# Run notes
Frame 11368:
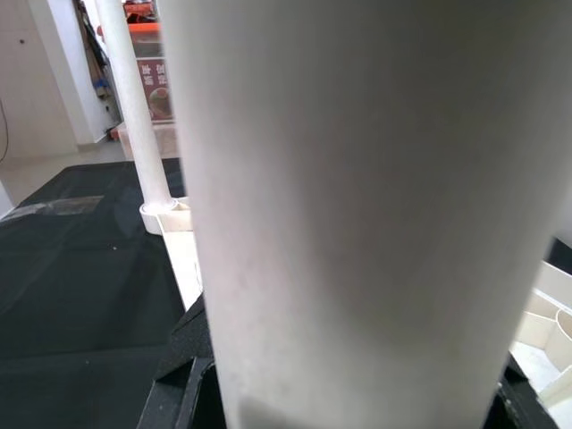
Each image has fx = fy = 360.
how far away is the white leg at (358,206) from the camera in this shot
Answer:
About 4.5 cm.
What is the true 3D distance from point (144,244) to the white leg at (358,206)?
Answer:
About 50.7 cm.
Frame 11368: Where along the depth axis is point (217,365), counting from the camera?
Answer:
About 6.5 cm.
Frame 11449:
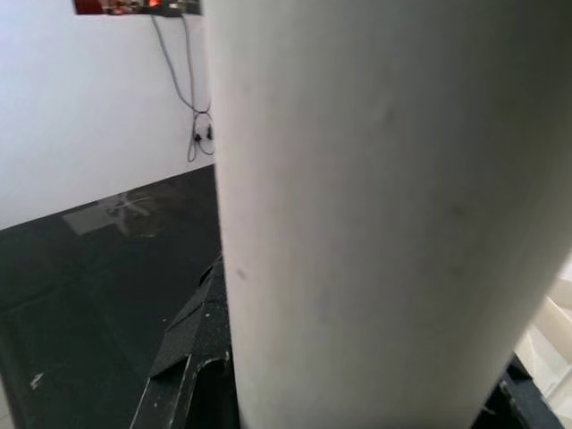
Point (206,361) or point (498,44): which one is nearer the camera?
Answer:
Point (498,44).
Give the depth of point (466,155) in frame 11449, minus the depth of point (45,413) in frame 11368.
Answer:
-25.8 cm.
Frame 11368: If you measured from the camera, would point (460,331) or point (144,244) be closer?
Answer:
Point (460,331).
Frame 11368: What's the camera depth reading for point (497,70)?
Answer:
About 3.8 cm.
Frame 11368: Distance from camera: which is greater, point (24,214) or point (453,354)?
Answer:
Point (24,214).
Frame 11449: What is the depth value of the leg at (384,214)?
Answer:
About 4.3 cm.
